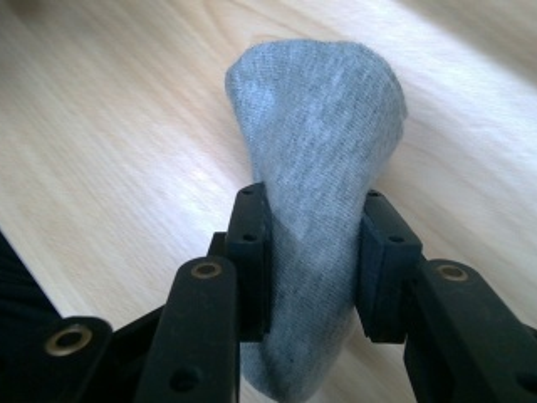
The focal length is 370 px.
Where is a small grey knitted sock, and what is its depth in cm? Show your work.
Pixel: (316, 168)
Edge pixels: (312, 41), (331, 365)
Span in the image = √((331 - 312)² + (365 - 41)²) = 325 px
Actual span ≈ 7.6 cm
Depth = focal length × actual span / span in the image = 370 × 7.6 / 325 = 8.7 cm
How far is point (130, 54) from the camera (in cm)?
15.6
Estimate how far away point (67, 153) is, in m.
0.16
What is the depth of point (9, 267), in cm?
16.5
